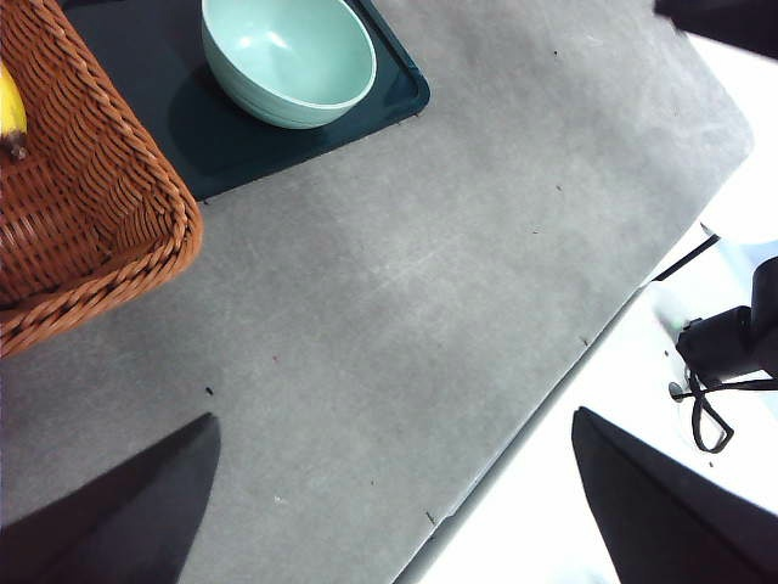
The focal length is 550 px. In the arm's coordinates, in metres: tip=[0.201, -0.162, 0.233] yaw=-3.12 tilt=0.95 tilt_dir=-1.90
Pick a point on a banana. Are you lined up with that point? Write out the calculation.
Banana: at (12, 106)
Where the gripper would land if lowered vertically: (226, 529)
Gap right in the image ≈ -0.141 m
Gap up in the image ≈ 0.179 m
Image right, in the arm's axes = (cos(yaw), sin(yaw)) = (cos(-3.12), sin(-3.12)) = (-1.000, -0.022)
Image up, in the arm's axes = (-sin(yaw), cos(yaw)) = (0.022, -1.000)
Move = gap right × image right + gap up × image up = -0.141 × (-1.000, -0.022) + 0.179 × (0.022, -1.000) = (0.145, -0.176) m
Goal = tip + move = (0.201, -0.162) + (0.145, -0.176) = (0.346, -0.338) m
Length of the move = √(0.145² + (-0.176)²) = 0.228 m
Lined up (within 0.02 m)? 0.228 ≥ 0.02, so no
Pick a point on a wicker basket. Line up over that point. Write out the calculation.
Wicker basket: at (101, 224)
Where the gripper would land if lowered vertically: (226, 529)
Gap right in the image ≈ -0.093 m
Gap up in the image ≈ 0.146 m
Image right, in the arm's axes = (cos(yaw), sin(yaw)) = (cos(-3.12), sin(-3.12)) = (-1.000, -0.022)
Image up, in the arm's axes = (-sin(yaw), cos(yaw)) = (0.022, -1.000)
Move = gap right × image right + gap up × image up = -0.093 × (-1.000, -0.022) + 0.146 × (0.022, -1.000) = (0.096, -0.144) m
Goal = tip + move = (0.201, -0.162) + (0.096, -0.144) = (0.297, -0.306) m
Length of the move = √(0.096² + (-0.144)²) = 0.173 m
Lined up already (within 0.02 m)? 0.173 ≥ 0.02, so no
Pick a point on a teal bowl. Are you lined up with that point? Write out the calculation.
Teal bowl: at (293, 61)
Where the gripper would land if lowered vertically: (226, 529)
Gap right in the image ≈ -0.001 m
Gap up in the image ≈ 0.334 m
Image right, in the arm's axes = (cos(yaw), sin(yaw)) = (cos(-3.12), sin(-3.12)) = (-1.000, -0.022)
Image up, in the arm's axes = (-sin(yaw), cos(yaw)) = (0.022, -1.000)
Move = gap right × image right + gap up × image up = -0.001 × (-1.000, -0.022) + 0.334 × (0.022, -1.000) = (0.008, -0.334) m
Goal = tip + move = (0.201, -0.162) + (0.008, -0.334) = (0.209, -0.496) m
Length of the move = √(0.008² + (-0.334)²) = 0.334 m
Lined up (within 0.02 m)? 0.334 ≥ 0.02, so no
